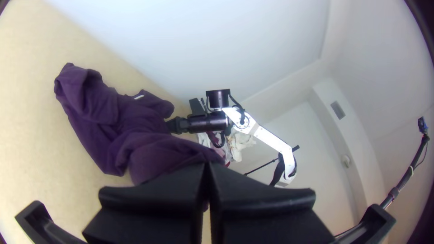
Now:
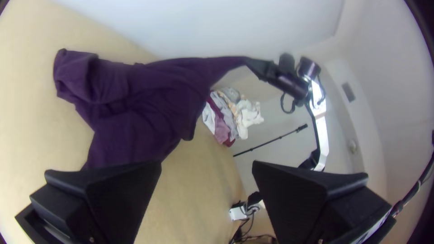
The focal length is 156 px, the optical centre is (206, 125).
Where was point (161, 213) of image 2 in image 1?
hidden
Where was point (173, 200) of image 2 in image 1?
hidden
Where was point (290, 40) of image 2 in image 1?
[278, 67]
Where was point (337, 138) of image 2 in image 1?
[330, 156]
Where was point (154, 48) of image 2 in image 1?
[154, 76]
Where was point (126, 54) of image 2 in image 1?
[132, 80]
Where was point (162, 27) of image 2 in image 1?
[162, 57]
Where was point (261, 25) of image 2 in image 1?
[250, 55]
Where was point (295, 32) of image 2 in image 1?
[282, 58]
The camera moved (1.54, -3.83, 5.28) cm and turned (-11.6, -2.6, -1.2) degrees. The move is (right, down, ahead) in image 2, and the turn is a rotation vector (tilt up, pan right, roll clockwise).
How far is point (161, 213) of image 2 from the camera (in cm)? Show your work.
In image 1: hidden, so can't triangulate
Depth by eye ≈ 28.7 cm
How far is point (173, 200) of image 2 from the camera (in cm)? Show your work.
In image 1: hidden, so can't triangulate
Depth by eye ≈ 33.7 cm
